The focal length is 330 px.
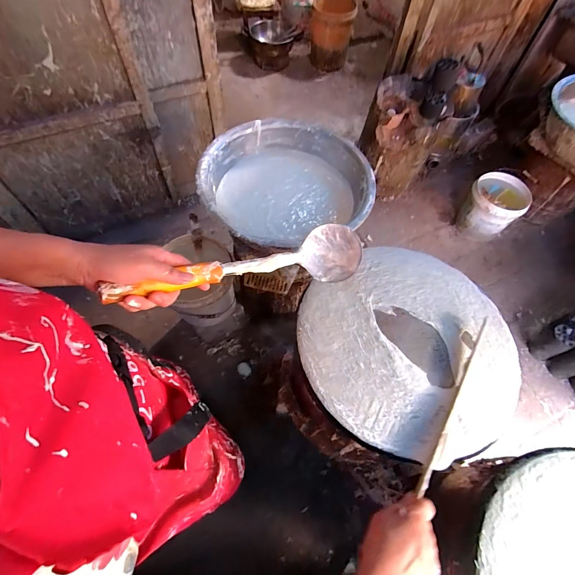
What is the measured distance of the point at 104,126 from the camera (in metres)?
1.308

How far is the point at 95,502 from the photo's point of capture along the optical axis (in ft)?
0.700

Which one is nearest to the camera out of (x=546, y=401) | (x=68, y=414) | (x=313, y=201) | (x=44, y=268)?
(x=68, y=414)

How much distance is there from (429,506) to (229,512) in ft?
3.576

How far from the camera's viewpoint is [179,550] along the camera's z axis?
119.1 centimetres

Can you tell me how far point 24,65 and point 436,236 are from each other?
1921mm

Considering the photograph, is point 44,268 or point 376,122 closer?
point 44,268

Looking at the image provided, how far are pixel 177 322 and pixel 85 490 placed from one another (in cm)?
130.7

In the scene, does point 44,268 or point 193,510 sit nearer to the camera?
point 44,268

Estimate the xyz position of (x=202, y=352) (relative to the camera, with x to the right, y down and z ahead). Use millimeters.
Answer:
(-362, 279, 1403)

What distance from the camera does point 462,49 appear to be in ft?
6.527

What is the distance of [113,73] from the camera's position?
1.189 meters

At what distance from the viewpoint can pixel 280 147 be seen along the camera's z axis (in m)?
1.124

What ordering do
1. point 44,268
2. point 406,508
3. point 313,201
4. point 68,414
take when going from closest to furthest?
point 68,414 → point 44,268 → point 406,508 → point 313,201

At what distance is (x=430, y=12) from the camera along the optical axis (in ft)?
5.361

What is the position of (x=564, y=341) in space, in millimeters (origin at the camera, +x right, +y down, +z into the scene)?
(1179, 231, 1396)

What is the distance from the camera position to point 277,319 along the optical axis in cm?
143.4

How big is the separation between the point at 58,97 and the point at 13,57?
0.477ft

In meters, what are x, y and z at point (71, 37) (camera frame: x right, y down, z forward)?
(-0.710, -0.820, 1.075)

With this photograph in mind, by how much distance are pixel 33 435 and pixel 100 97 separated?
1.399m

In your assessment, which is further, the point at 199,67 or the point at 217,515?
the point at 199,67

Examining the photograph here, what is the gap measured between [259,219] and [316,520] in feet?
3.421

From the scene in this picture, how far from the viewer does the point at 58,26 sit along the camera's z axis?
1.039m
